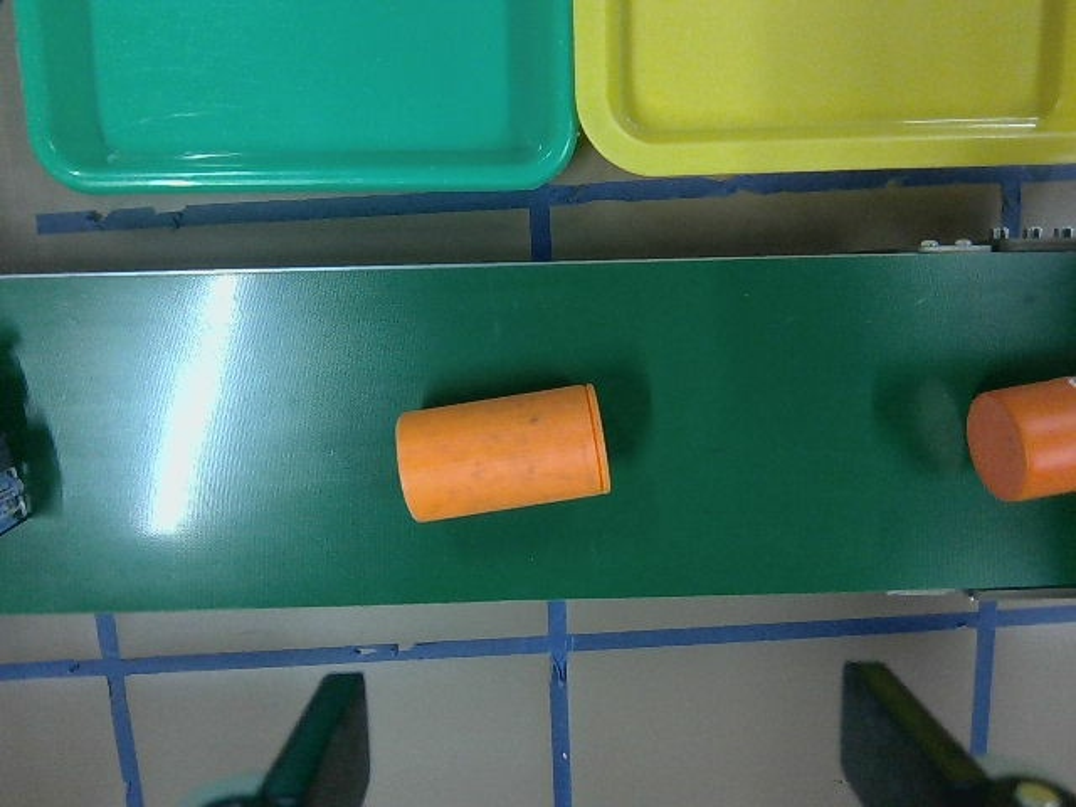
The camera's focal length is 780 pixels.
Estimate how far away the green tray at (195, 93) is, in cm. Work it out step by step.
Real size ≈ 24.9 cm
Edges: (26, 96), (572, 96)
Apparent size = 572 - 26 = 546 px
Depth = focal length * real size / apparent size = 780 * 24.9 / 546 = 35.6 cm
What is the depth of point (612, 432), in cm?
33.7
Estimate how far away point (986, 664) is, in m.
0.437
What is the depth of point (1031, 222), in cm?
39.3
